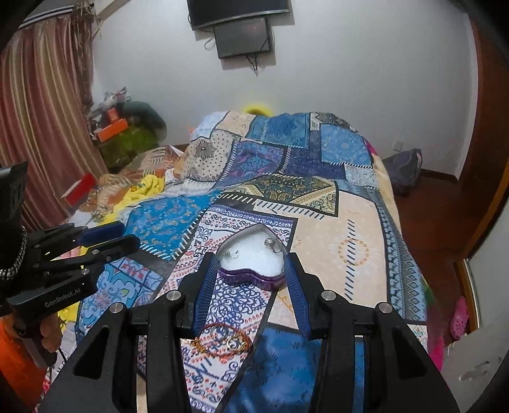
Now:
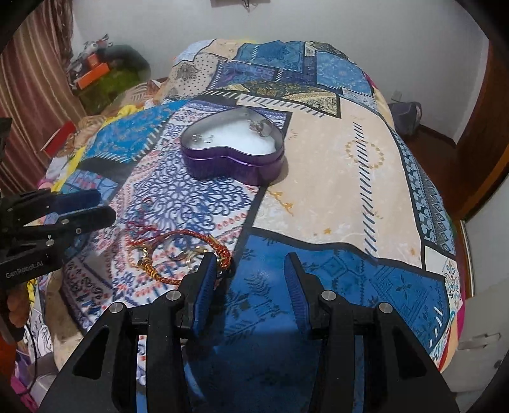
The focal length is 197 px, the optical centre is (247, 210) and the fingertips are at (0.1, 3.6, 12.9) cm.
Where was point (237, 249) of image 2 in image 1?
[257, 336]
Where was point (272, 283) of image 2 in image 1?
[278, 355]
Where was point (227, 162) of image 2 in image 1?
[249, 276]
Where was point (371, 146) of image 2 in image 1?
[360, 243]
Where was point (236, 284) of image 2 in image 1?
[257, 356]
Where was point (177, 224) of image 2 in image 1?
[217, 317]
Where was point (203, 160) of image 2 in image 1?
[232, 276]
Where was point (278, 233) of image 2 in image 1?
[283, 325]
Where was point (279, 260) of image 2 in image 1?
[283, 342]
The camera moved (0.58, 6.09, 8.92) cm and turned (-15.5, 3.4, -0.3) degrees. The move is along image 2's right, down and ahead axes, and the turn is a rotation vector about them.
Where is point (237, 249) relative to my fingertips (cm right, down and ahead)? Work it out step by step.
Same point in image 1: (257, 336)
Lens distortion: too large to triangulate
Depth by eye ≈ 13.6 cm
Right of the camera = (x − centre x) × depth / focal length = (237 − 247) × 13.6 / 197 = -0.7 cm
Down from the camera = (y − centre y) × depth / focal length = (249 − 210) × 13.6 / 197 = 2.7 cm
From the fingertips = (right, down, depth) − fingertips = (-0.7, 2.7, 13.6) − (0.1, 3.6, 12.9) = (-0.8, -0.9, 0.7) cm
If I closed now, would that point be between the fingertips? maybe
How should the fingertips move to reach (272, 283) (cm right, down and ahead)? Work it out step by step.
Same point in image 1: (278, 355)
Lens distortion: too large to triangulate
Depth by eye ≈ 11.4 cm
Right of the camera ≈ 1.5 cm
Down from the camera ≈ 4.5 cm
From the fingertips = (right, down, depth) − fingertips = (1.5, 4.5, 11.4) − (0.1, 3.6, 12.9) = (1.4, 0.9, -1.5) cm
If I closed now, would that point be between the fingertips? yes
